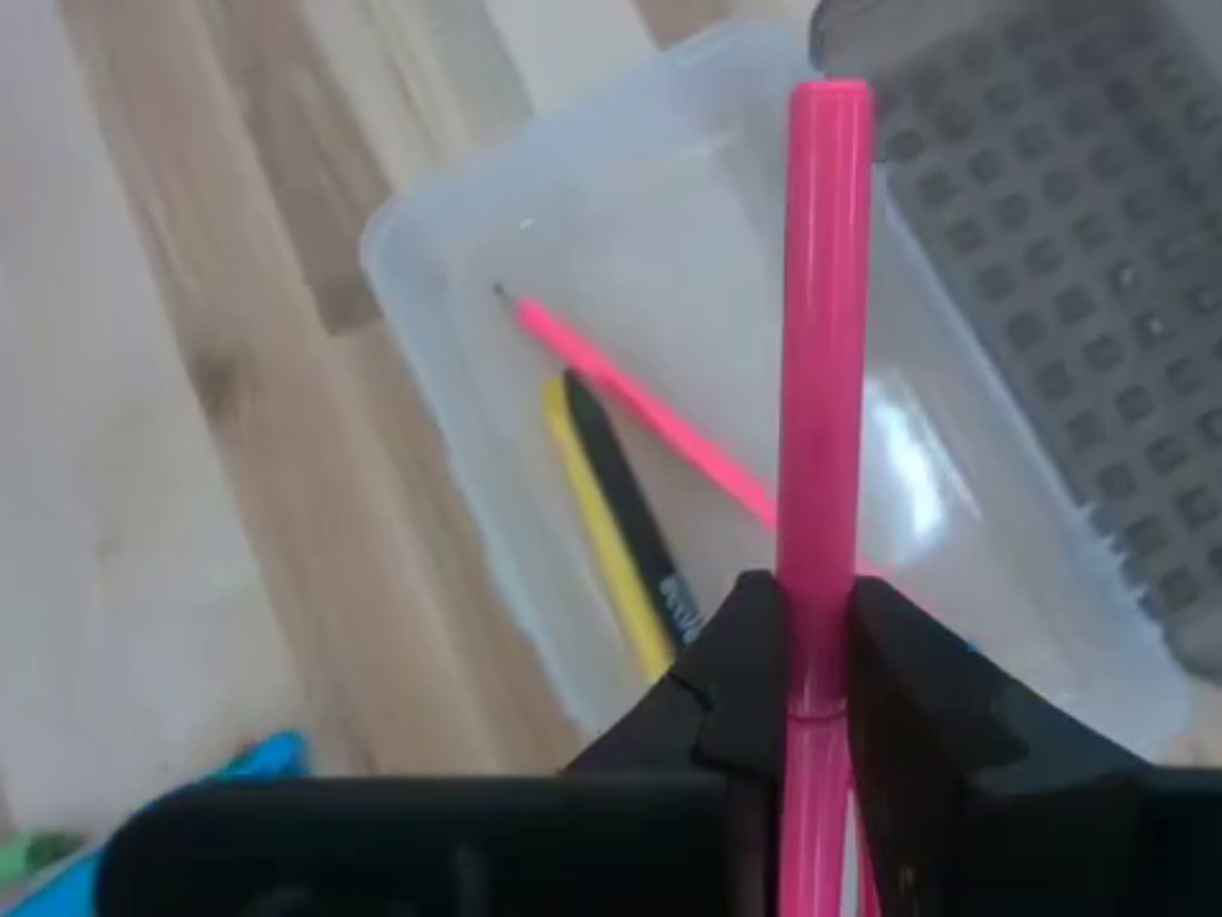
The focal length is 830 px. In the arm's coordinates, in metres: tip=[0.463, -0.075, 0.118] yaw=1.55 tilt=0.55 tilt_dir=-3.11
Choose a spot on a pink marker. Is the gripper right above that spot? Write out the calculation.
Pink marker: pixel (823, 334)
Going straight down, the gripper lands at: (774, 613)
Error right in the image ≈ 0.001 m
Error up in the image ≈ 0.029 m
Image right, in the arm's axes = (cos(yaw), sin(yaw)) = (cos(1.55), sin(1.55)) = (0.021, 1.000)
Image up, in the arm's axes = (-sin(yaw), cos(yaw)) = (-1.000, 0.021)
Move = error right * image right + error up * image up = 0.001 * (0.021, 1.000) + 0.029 * (-1.000, 0.021) = (-0.029, 0.002) m
New position = tip + move = (0.463, -0.075) + (-0.029, 0.002) = (0.434, -0.073) m
Length of the move = sqrt((-0.029)^2 + 0.002^2) = 0.029 m
Lined up (within 0.02 m)? 0.029 >= 0.02, so no
